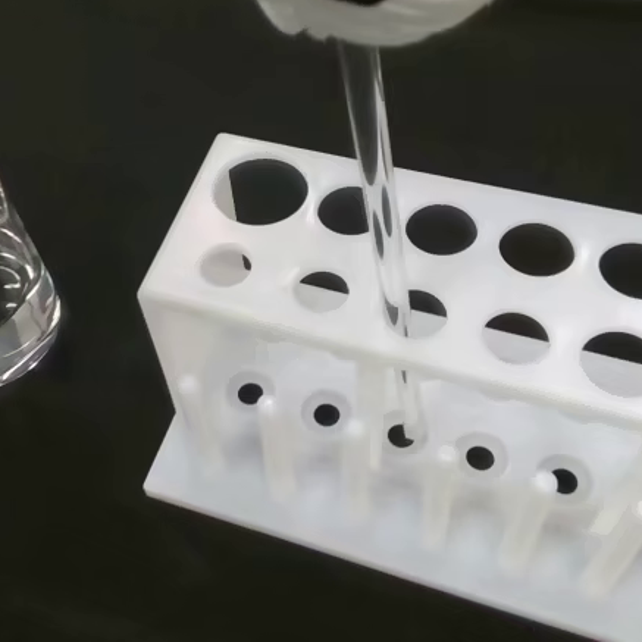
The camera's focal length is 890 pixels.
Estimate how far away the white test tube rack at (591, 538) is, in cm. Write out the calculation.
Physical size ≈ 13.4 cm
Opposite edges: (408, 577), (484, 186)
Apparent size = sqrt((484 - 408)^2 + (577 - 186)^2) = 398 px
Depth = focal length * physical size / apparent size = 890 * 13.4 / 398 = 30.0 cm
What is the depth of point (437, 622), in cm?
29.8
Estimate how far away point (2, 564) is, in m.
0.322
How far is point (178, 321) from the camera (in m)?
0.285
